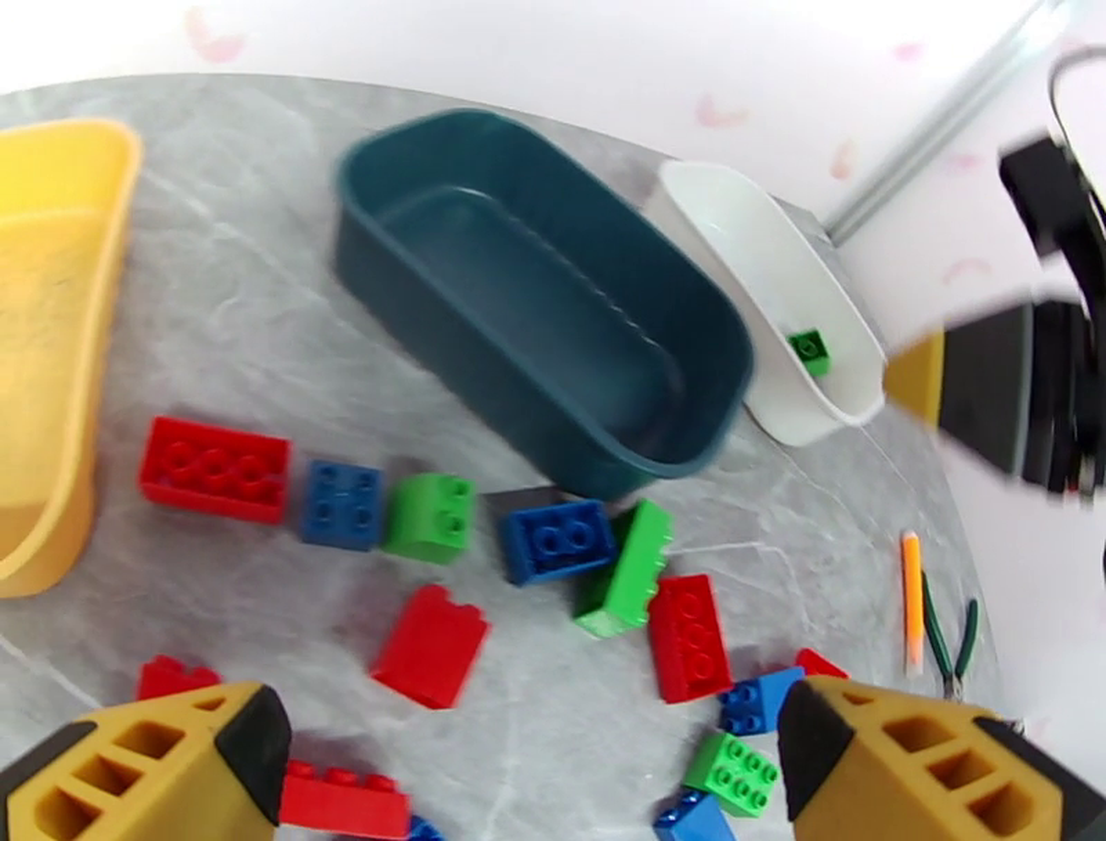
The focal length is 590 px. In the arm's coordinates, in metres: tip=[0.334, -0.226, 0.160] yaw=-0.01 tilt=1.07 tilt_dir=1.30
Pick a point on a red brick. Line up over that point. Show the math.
Red brick: at (432, 646)
Spot straight below the gripper: (379, 726)
Gap right in the image ≈ 0.013 m
Gap up in the image ≈ 0.033 m
Image right, in the arm's axes = (cos(yaw), sin(yaw)) = (cos(-0.01), sin(-0.01)) = (1.000, -0.010)
Image up, in the arm's axes = (-sin(yaw), cos(yaw)) = (0.010, 1.000)
Move = gap right × image right + gap up × image up = 0.013 × (1.000, -0.010) + 0.033 × (0.010, 1.000) = (0.013, 0.033) m
New position = tip + move = (0.334, -0.226) + (0.013, 0.033) = (0.347, -0.193) m
Distance to move = √(0.013² + 0.033²) = 0.035 m
Lined up already (within 0.02 m)? 0.035 ≥ 0.02, so no
